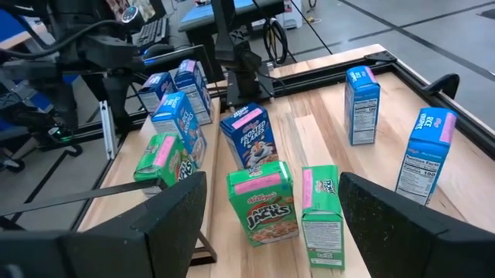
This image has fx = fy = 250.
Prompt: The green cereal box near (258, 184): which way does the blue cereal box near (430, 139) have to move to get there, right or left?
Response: left

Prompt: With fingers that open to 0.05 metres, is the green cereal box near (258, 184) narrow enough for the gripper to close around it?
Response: no

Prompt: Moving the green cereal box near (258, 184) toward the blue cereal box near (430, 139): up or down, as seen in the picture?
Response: up

